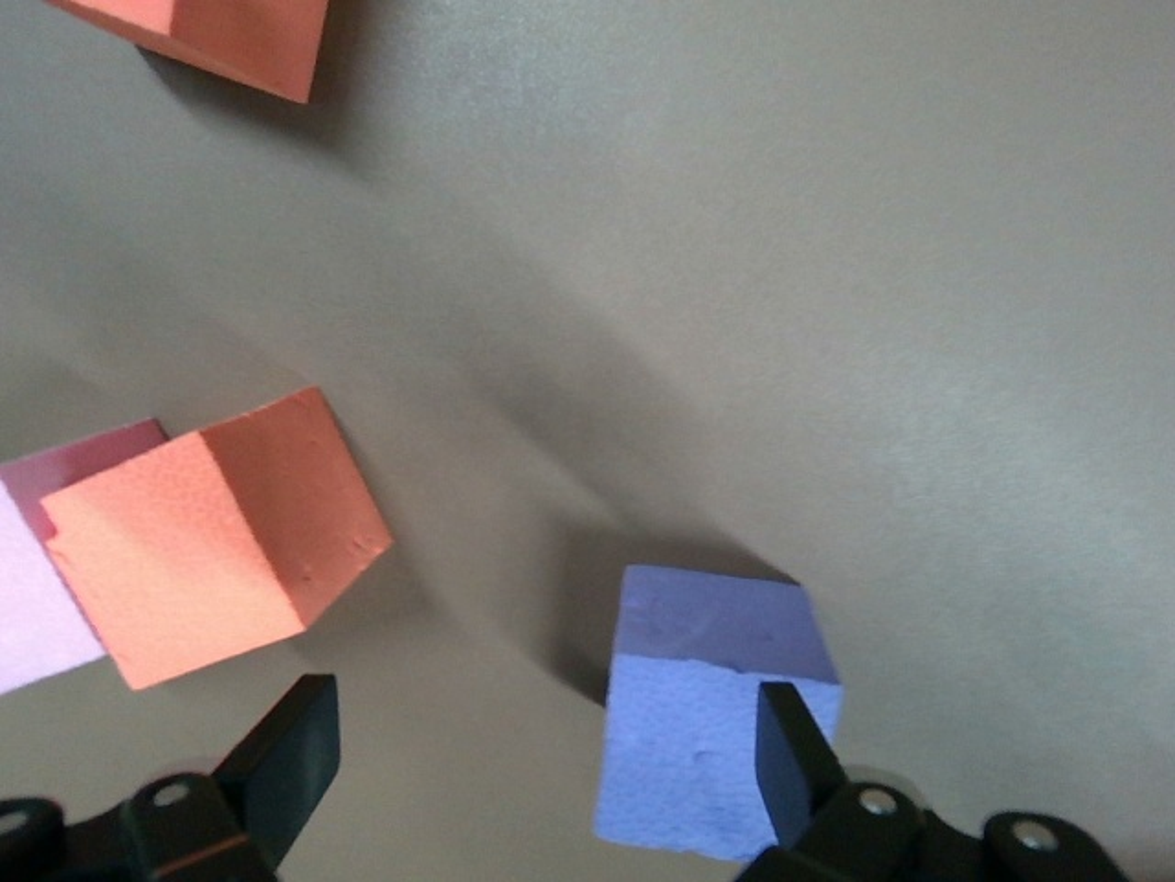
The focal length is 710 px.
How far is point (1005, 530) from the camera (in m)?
0.222
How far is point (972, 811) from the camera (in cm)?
24.7
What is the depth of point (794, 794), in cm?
12.2
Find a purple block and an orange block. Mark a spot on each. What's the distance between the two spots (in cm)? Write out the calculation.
Purple block: at (704, 638), depth ≈ 19.5 cm
Orange block: at (202, 550), depth ≈ 18.5 cm
Offset in the image plane ≈ 13.5 cm
Depth offset = 19.5 - 18.5 = 1.0 cm
Distance = √(offset in the image plane² + depth offset²) = √(13.5² + 1.0²) = 13.5 cm
